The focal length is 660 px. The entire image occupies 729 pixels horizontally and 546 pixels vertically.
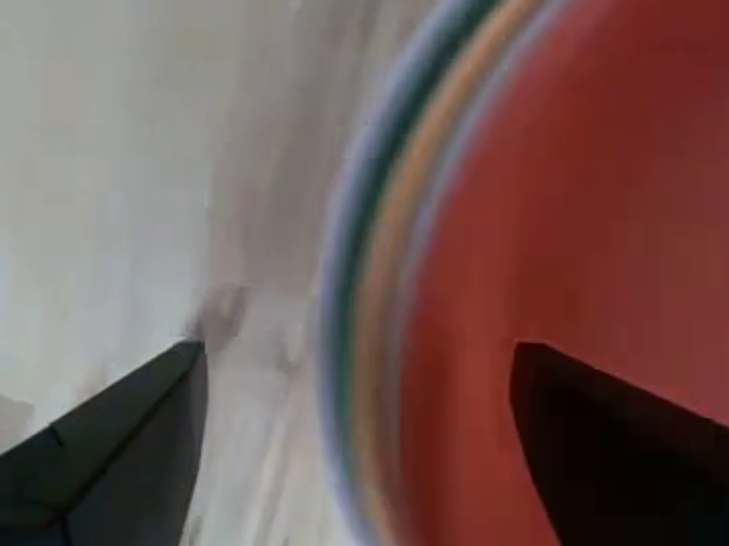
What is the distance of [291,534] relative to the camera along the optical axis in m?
0.224

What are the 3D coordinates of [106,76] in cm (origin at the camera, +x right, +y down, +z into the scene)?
(-7.9, -6.1, 19.6)

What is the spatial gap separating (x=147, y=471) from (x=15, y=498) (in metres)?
0.019

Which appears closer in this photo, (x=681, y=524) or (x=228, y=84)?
(x=681, y=524)

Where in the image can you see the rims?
(362,305)

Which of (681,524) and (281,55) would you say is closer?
(681,524)

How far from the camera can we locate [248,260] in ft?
0.680

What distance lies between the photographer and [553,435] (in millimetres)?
95

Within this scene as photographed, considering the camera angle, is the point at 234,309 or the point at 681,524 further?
the point at 234,309

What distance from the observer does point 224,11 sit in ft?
0.635

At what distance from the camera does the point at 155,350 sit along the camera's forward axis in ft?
0.697

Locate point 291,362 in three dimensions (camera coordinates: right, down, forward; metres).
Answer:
(-0.024, 0.029, 0.214)

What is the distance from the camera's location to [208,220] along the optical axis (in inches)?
8.06

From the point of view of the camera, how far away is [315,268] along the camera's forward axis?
20.8 centimetres

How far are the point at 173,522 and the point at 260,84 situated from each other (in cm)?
14.4

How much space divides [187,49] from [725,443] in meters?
0.174

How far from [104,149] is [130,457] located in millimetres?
155

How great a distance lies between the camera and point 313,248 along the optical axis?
0.679 feet
